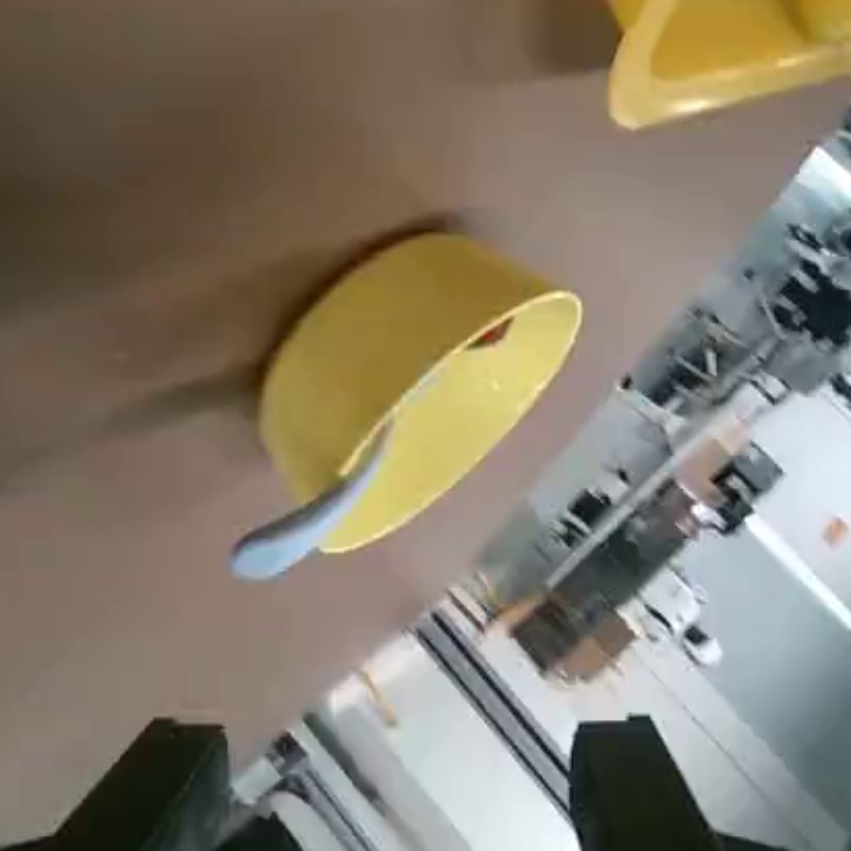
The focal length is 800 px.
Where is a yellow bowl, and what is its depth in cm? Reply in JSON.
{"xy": [413, 346], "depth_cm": 21.7}
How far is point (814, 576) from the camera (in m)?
6.338
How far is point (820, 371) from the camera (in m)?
5.525
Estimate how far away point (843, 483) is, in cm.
661.6
